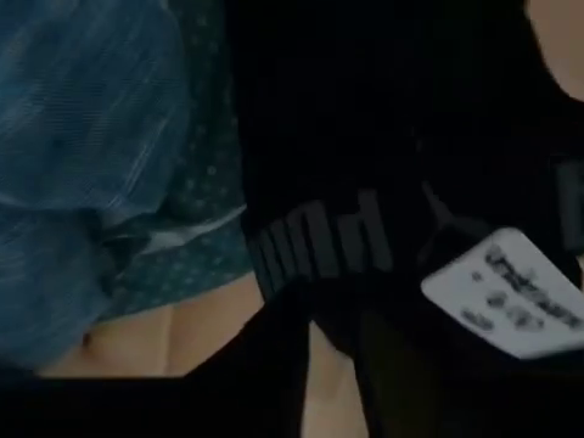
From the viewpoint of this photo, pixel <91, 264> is 14.6 cm away.
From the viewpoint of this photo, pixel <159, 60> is 11.0 cm away.
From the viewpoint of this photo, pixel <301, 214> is 11.0 cm away.
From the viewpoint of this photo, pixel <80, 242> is 13.4 cm away.
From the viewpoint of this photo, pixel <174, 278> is 17.9 cm away.
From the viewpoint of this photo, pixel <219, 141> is 16.8 cm away.
